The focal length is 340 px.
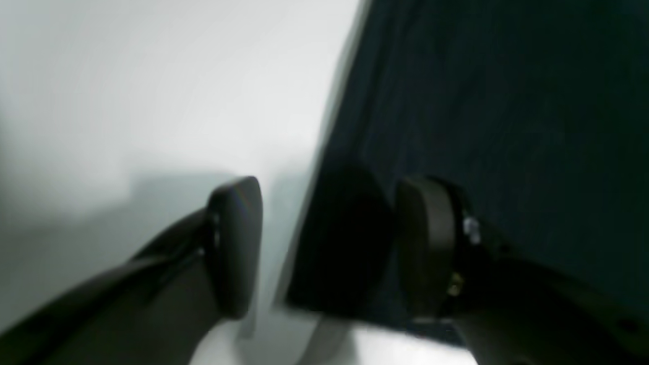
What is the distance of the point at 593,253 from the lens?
145 mm

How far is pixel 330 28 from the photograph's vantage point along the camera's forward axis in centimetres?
14.0

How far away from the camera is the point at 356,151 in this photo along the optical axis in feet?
0.44

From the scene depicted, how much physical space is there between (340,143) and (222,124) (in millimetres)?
44

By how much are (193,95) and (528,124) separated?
14.4 centimetres

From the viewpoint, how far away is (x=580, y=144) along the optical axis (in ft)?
0.51

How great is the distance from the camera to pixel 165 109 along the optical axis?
0.12 metres

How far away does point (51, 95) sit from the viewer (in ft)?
0.38

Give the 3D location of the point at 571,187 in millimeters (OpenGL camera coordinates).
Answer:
(113, -2, -150)

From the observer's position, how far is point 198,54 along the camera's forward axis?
0.13 m

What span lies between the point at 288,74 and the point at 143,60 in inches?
2.03

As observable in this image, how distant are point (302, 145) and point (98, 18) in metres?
0.09

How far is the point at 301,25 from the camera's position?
13.8cm

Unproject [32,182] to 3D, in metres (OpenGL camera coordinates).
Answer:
(-0.093, 0.000, -0.109)

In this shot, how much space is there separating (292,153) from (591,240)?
139 millimetres

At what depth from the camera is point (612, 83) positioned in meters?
0.16

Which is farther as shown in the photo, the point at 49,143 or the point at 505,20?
the point at 505,20

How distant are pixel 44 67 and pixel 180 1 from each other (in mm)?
53

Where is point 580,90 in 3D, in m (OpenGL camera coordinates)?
(0.122, 0.044, -0.158)
